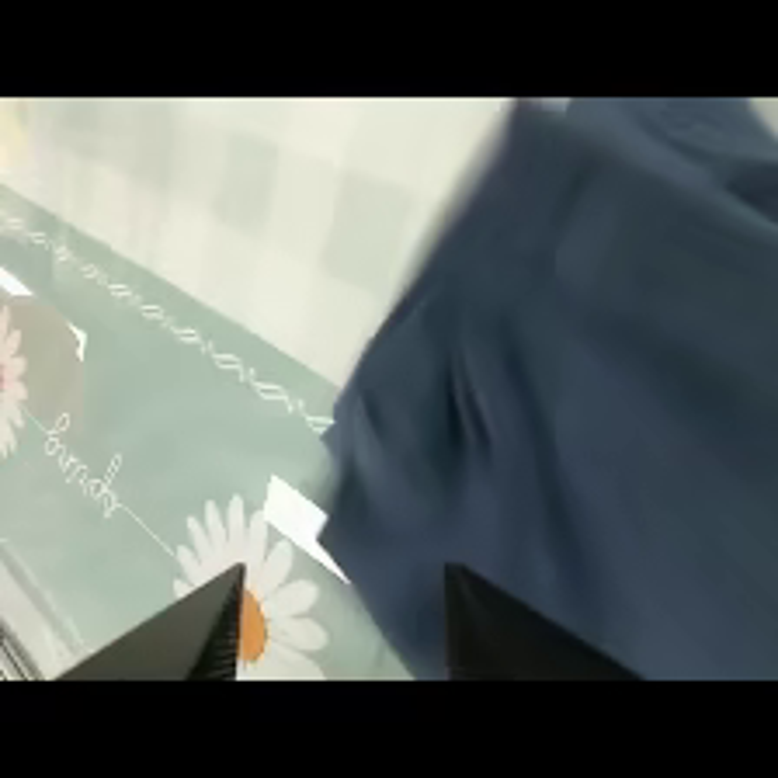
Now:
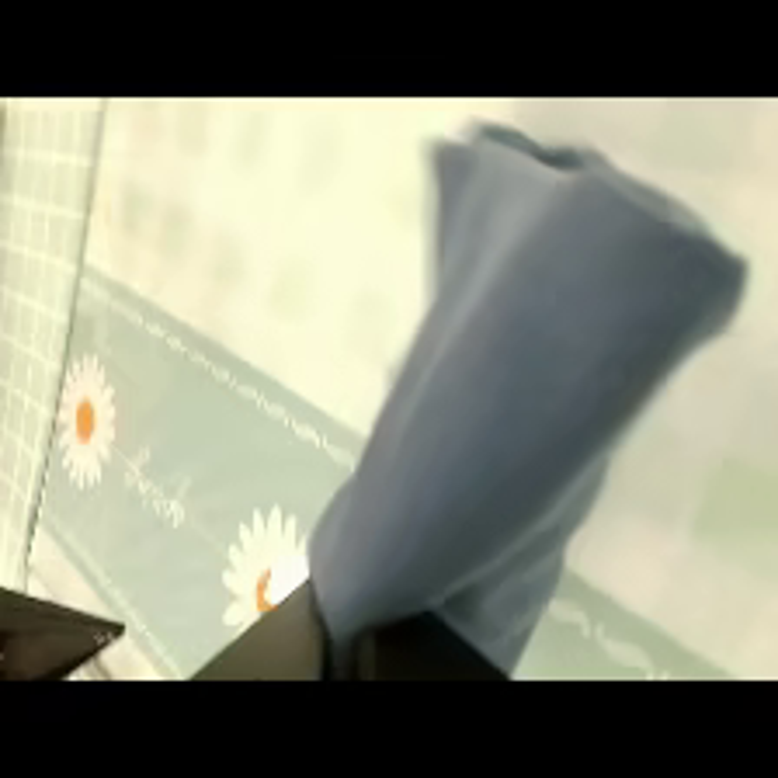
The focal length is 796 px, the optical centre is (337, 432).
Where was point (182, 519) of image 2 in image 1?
[114, 506]
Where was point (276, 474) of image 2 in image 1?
[229, 454]
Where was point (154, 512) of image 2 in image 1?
[81, 494]
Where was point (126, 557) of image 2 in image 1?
[54, 550]
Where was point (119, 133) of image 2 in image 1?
out of view
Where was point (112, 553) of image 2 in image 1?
[38, 544]
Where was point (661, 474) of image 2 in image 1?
out of view
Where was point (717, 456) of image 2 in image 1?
out of view
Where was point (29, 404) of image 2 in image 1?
out of view
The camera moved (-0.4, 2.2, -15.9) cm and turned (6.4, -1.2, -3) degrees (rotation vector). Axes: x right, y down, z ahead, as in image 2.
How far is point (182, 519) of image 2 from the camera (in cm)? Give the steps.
Same point in image 1: (114, 506)
Lens distortion: small
Corrected for the turn = (114, 506) rotated by (-6.4, 1.2, 3) degrees = (123, 585)
Parallax in y = 585 − 519 = 66 px
Pixels from centre = 585 − 432 = 153 px
Depth = (focal length × move down − pixels from centre × move ahead) ÷ parallax = (796 × 2.2 − 153 × (-15.9)) ÷ 66 = (1751.2 − (-2432.7)) ÷ 66 = 4183.9 ÷ 66 = 63.4 cm
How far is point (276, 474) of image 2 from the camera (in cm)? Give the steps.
Same point in image 1: (229, 454)
Lens distortion: small
Corrected for the turn = (229, 454) rotated by (-6.4, 1.2, 3) degrees = (242, 538)
Parallax in y = 538 − 474 = 64 px
Pixels from centre = 538 − 432 = 106 px
Depth = (focal length × move down − pixels from centre × move ahead) ÷ parallax = (796 × 2.2 − 106 × (-15.9)) ÷ 64 = (1751.2 − (-1685.4)) ÷ 64 = 3436.6 ÷ 64 = 53.7 cm
